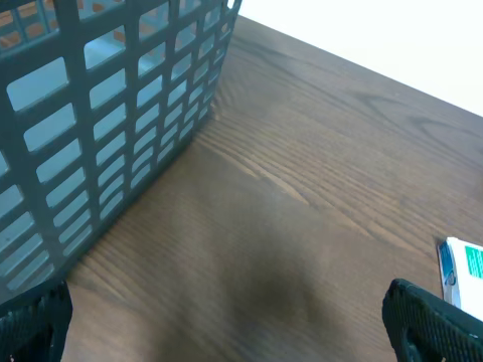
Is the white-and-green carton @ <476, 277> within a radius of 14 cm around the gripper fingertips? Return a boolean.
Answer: False
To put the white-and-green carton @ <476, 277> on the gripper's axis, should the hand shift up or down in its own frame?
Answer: Down
